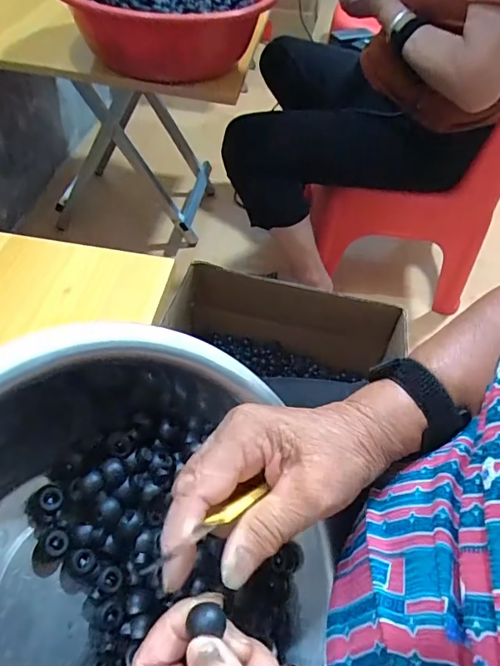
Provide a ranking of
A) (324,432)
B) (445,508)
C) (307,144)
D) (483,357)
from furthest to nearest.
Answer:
(307,144)
(483,357)
(324,432)
(445,508)

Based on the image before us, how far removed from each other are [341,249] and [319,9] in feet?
3.81

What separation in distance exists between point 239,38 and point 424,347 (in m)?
0.61

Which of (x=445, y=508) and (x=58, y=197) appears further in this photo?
(x=58, y=197)

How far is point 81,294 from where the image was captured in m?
0.45

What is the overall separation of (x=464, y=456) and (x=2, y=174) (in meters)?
1.17

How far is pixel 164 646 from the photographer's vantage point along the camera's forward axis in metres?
0.22

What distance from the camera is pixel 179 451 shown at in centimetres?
34.4

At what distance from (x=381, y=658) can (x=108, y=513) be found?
177 millimetres

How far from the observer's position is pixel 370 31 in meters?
1.28

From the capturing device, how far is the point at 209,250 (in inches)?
47.26

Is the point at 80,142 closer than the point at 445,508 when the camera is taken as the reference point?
No

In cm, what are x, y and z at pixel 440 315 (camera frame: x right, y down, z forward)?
(46.4, -4.4, 112.5)

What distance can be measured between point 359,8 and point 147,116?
72.4 centimetres

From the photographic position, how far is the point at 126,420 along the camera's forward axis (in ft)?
1.09

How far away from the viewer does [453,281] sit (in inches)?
42.45

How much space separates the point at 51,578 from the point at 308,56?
101.0 centimetres

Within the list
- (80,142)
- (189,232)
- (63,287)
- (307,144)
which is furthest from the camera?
(80,142)

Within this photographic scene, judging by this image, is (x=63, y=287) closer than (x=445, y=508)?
No

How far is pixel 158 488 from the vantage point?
32.2 centimetres

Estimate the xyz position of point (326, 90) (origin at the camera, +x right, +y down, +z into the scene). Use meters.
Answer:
(0.179, -0.563, 1.057)

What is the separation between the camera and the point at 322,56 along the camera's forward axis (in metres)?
0.96

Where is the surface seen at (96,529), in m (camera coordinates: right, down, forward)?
(-0.097, 0.124, 0.305)
